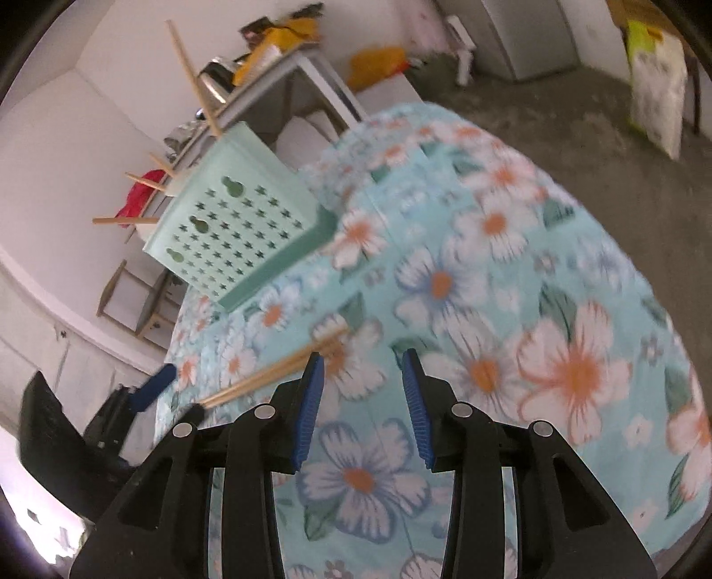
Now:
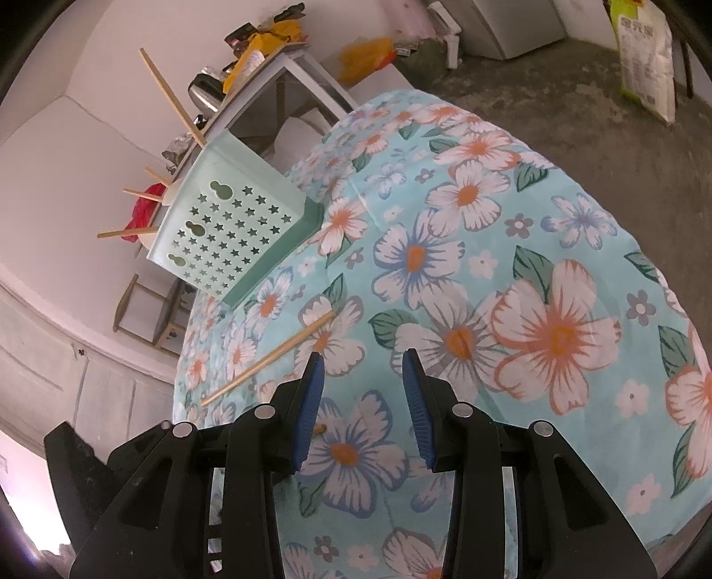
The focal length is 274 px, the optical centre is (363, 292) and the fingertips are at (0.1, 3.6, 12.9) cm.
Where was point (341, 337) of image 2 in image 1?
[358, 360]
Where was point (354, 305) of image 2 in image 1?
[373, 327]
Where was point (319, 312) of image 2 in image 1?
[333, 330]
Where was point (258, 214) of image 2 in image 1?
[268, 217]
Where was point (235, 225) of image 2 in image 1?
[242, 225]
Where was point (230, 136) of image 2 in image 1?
[248, 131]
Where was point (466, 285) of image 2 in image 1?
[492, 317]
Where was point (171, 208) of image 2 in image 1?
[175, 200]
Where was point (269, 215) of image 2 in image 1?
[280, 219]
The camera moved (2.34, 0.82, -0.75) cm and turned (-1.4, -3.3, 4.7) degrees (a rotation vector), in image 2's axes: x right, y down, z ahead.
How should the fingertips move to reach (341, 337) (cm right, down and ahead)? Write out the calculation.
Same point in image 1: (358, 360)
Lens distortion: small
Without the rotation = (358, 360) rotated by (1.4, 3.3, -4.7) degrees = (379, 353)
Parallax in x = 379 - 341 = 38 px
Pixels from centre = 379 - 363 = 16 px
Depth = (focal length * move right - pixels from centre * move ahead) / parallax = (274 * 2.34 - 16 * (-0.75)) / 38 = (641.16 - (-12)) / 38 = 653.16 / 38 = 17.2 cm
Right of the camera = (x - centre x) * depth / focal length = (341 - 363) * 17.2 / 274 = -1.4 cm
Down from the camera = (y - centre y) * depth / focal length = (337 - 292) * 17.2 / 274 = 2.8 cm
From the fingertips = (right, down, depth) - fingertips = (-1.4, 2.8, 17.2) - (0.1, 3.6, 12.9) = (-1.5, -0.8, 4.3) cm
Between the fingers? no
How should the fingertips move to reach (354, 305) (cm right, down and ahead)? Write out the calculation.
Same point in image 1: (373, 327)
Lens distortion: small
Without the rotation = (373, 327) rotated by (1.4, 3.3, -4.7) degrees = (391, 319)
Parallax in x = 391 - 354 = 37 px
Pixels from centre = 391 - 363 = 28 px
Depth = (focal length * move right - pixels from centre * move ahead) / parallax = (274 * 2.34 - 28 * (-0.75)) / 37 = (641.16 - (-21)) / 37 = 662.16 / 37 = 17.9 cm
Right of the camera = (x - centre x) * depth / focal length = (354 - 363) * 17.9 / 274 = -0.6 cm
Down from the camera = (y - centre y) * depth / focal length = (305 - 292) * 17.9 / 274 = 0.8 cm
From the fingertips = (right, down, depth) - fingertips = (-0.6, 0.8, 17.9) - (0.1, 3.6, 12.9) = (-0.7, -2.8, 5.0) cm
Between the fingers? no
